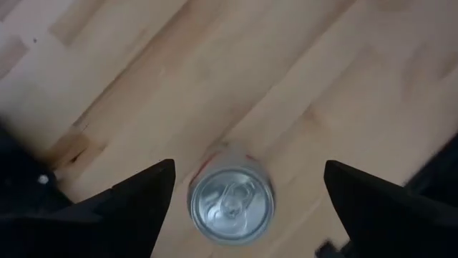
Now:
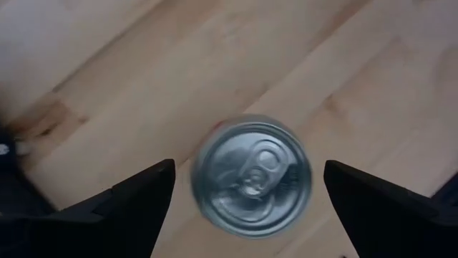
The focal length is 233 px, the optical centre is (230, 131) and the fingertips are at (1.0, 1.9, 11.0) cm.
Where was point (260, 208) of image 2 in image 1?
[238, 223]
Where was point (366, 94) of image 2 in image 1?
[341, 100]
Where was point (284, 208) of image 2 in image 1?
[257, 221]
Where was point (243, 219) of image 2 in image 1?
[227, 235]
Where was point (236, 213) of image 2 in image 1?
[222, 231]
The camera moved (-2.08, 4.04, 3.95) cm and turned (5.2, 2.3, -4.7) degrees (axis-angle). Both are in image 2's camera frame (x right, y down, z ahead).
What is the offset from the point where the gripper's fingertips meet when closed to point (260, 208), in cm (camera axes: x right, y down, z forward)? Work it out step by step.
Same point in image 1: (238, 223)
Lens distortion: small
Without the rotation = (238, 223) rotated by (-5.2, -2.3, 4.7) degrees = (220, 248)
Shift in x = 220 - 260 = -40 px
Pixels from centre = 220 - 230 = -10 px
Depth = (focal length * move right - pixels from centre * move ahead) / shift = (233 * (-2.08) - (-10) * 3.95) / (-40) = (-484.64 - (-39.5)) / (-40) = -445.14 / (-40) = 11.1 cm
Right of the camera = (x - centre x) * depth / focal length = (260 - 230) * 11.1 / 233 = 1.4 cm
Down from the camera = (y - centre y) * depth / focal length = (208 - 131) * 11.1 / 233 = 3.7 cm
From the fingertips = (right, down, depth) - fingertips = (1.4, 3.7, 11.1) - (1.0, 1.9, 11.0) = (0.4, 1.8, 0.1) cm
Between the fingers? maybe
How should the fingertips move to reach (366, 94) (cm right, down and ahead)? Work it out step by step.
Same point in image 1: (341, 100)
Lens distortion: small
Without the rotation = (341, 100) rotated by (-5.2, -2.3, 4.7) degrees = (330, 130)
Shift in x = 330 - 366 = -36 px
Pixels from centre = 330 - 230 = 100 px
Depth = (focal length * move right - pixels from centre * move ahead) / shift = (233 * (-2.08) - 100 * 3.95) / (-36) = (-484.64 - 395) / (-36) = -879.64 / (-36) = 24.4 cm
Right of the camera: about 14.4 cm
Down from the camera: about -3.9 cm
From the fingertips = (right, down, depth) - fingertips = (14.4, -3.9, 24.4) - (1.0, 1.9, 11.0) = (13.4, -5.8, 13.4) cm
Between the fingers? no
